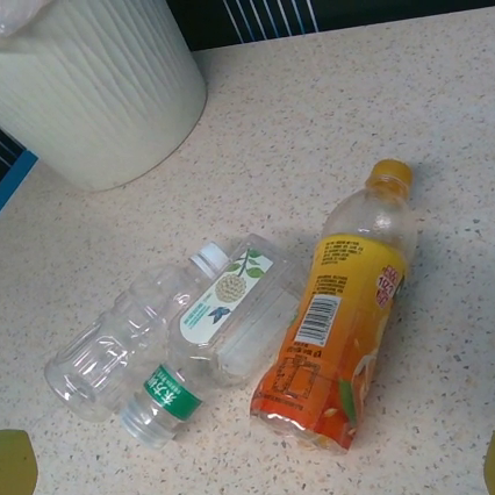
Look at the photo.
- breadth of the orange bottle at (343, 337) (cm): 5.5
- camera depth of the bin at (99, 93) (cm): 43.8
